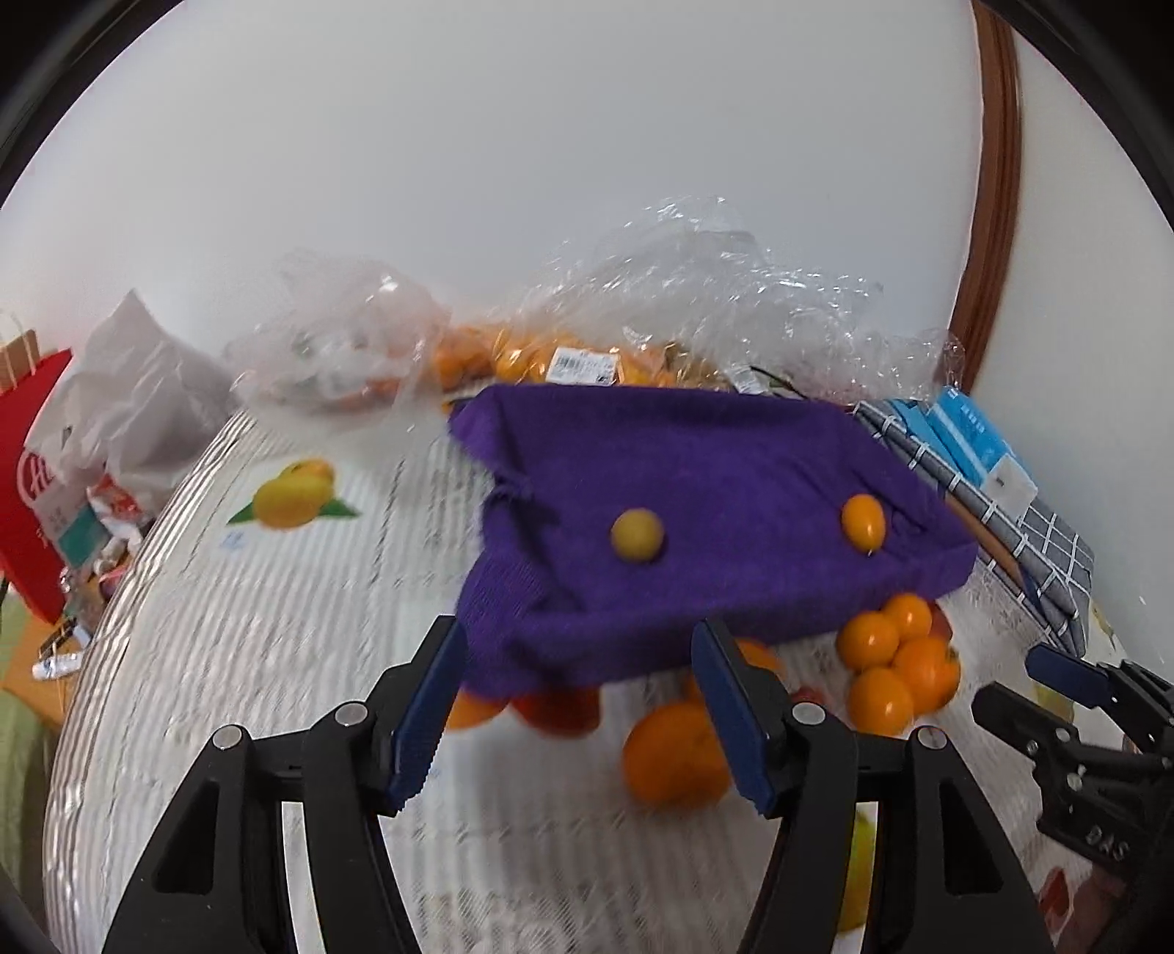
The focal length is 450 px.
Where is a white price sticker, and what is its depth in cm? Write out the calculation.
Pixel: (572, 365)
Edges: (550, 363), (616, 372)
Size in pixels = √((616 - 550)² + (372 - 363)²) = 67 px
Real size ≈ 5.8 cm
Depth = focal length · real size / size in pixels = 450 · 5.8 / 67 = 39.0 cm
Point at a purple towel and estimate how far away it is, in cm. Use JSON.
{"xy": [748, 481], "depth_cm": 31.1}
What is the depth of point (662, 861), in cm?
12.2
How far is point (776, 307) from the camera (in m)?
0.45
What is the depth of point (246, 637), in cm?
16.5
